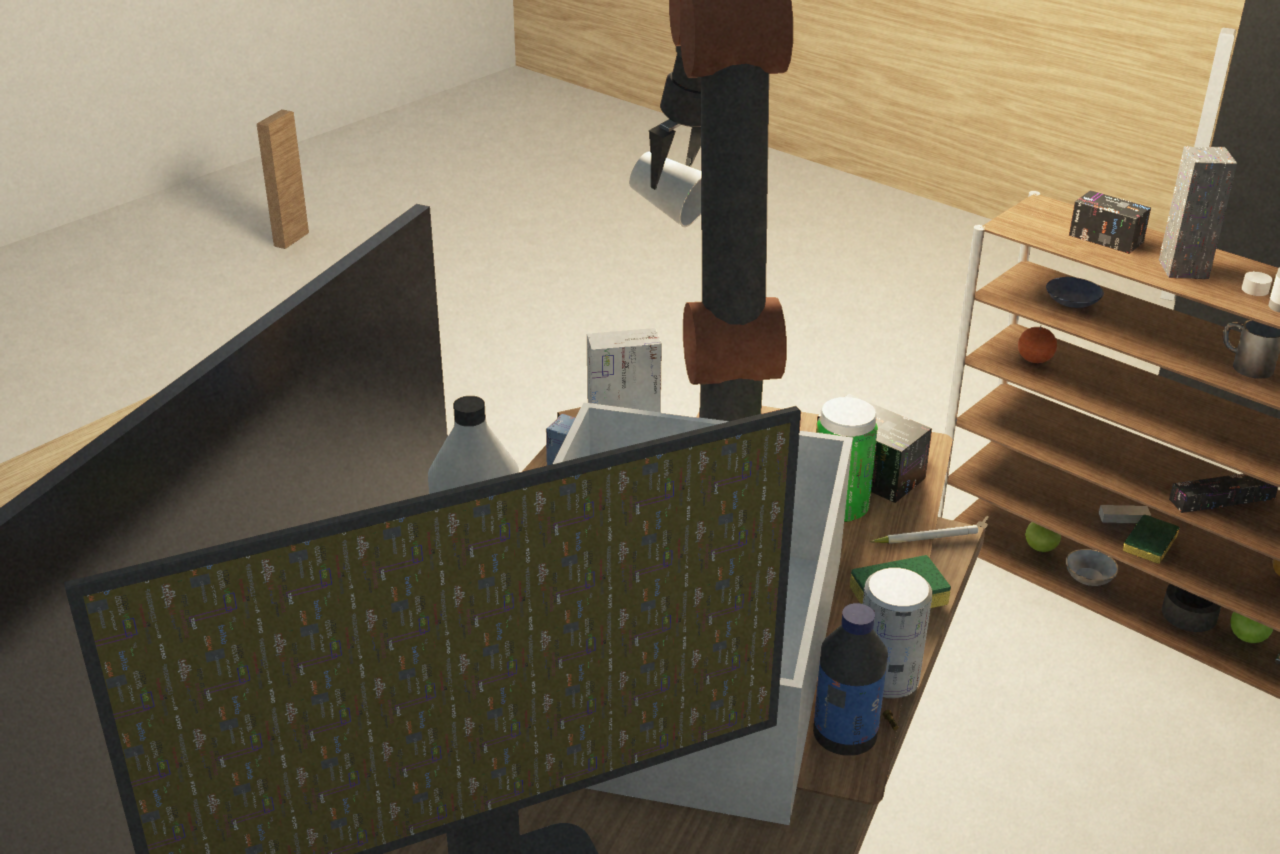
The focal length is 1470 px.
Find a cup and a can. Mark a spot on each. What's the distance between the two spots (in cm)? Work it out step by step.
Cup: pixel (670, 189), depth ≈ 209.1 cm
Can: pixel (900, 625), depth ≈ 143.4 cm
Difference in the image plane ≈ 57.1 cm
Depth difference = 209.1 − 143.4 = 65.7 cm
Distance = √(difference in the image plane² + depth difference²) = √(57.1² + 65.7²) = 87.0 cm
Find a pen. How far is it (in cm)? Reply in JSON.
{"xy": [928, 535], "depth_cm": 170.9}
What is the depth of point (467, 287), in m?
4.155
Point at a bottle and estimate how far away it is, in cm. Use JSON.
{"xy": [850, 684], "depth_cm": 137.6}
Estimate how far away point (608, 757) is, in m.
1.194
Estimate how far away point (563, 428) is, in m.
1.755
